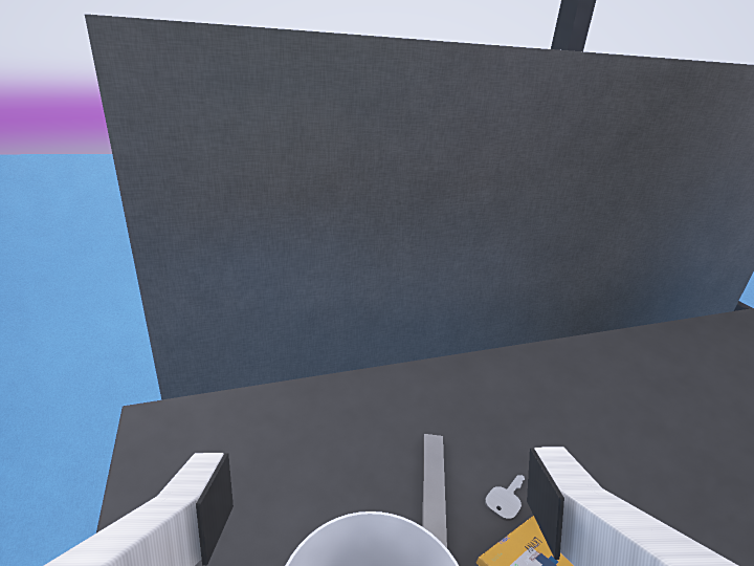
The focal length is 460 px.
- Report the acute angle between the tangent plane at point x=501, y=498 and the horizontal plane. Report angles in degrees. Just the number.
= 0
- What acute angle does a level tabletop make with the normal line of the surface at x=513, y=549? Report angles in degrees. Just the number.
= 64
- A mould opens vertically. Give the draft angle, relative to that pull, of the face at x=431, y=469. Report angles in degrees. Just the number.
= 90
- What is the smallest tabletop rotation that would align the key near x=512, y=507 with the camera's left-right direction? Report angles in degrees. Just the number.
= 49
